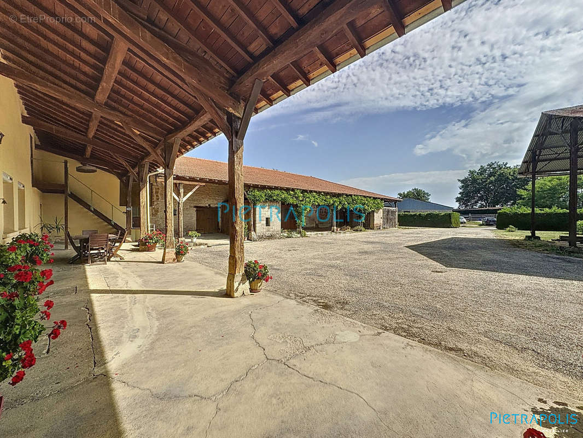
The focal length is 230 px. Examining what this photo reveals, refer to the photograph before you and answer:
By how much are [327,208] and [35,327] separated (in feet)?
57.2

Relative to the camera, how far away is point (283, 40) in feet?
9.25

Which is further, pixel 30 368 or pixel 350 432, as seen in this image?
pixel 30 368

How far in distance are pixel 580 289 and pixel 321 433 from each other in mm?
5461

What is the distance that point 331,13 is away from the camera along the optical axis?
2.23m

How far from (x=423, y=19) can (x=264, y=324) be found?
11.6 ft

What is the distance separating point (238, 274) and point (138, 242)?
9.30 m

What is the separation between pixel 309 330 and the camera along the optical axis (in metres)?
2.63

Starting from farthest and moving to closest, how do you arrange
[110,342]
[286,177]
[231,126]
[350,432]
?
1. [286,177]
2. [231,126]
3. [110,342]
4. [350,432]

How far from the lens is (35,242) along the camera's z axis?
15.9 feet

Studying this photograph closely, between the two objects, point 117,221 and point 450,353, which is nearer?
point 450,353

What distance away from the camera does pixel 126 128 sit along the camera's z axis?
18.7 feet

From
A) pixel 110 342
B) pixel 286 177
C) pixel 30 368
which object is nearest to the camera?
pixel 30 368

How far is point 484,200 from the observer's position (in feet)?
149

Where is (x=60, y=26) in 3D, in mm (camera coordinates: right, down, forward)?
(-3159, -2634, 3215)

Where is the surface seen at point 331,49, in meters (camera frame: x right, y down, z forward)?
(0.49, -2.08, 2.88)

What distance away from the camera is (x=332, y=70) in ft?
10.0

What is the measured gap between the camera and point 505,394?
1672mm

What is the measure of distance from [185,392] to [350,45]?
376cm

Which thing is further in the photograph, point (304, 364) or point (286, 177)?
point (286, 177)

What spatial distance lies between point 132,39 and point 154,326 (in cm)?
336

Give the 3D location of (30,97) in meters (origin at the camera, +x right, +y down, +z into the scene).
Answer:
(-6.65, -3.09, 5.99)

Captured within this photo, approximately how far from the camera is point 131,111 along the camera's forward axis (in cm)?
537
